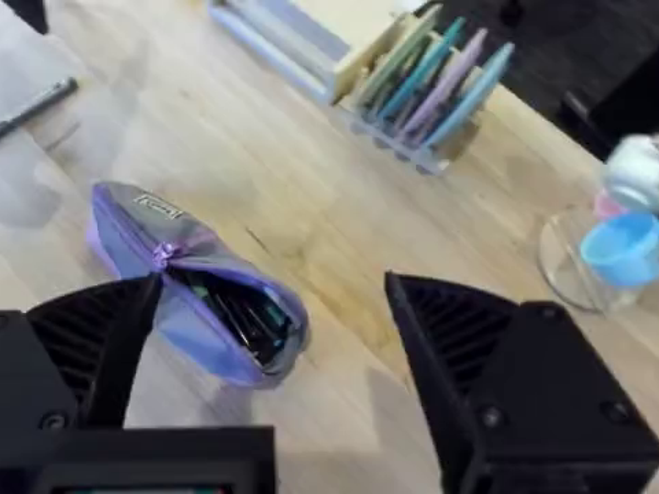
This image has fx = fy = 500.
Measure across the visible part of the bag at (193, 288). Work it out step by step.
True size: about 20.7 cm
Opposite edges: (93, 212), (292, 363)
Size in the image = sqrt((292 - 93)^2 + (363 - 212)^2) = 250 px
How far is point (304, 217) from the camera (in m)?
0.487
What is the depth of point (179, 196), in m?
0.491
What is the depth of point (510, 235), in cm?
48.7
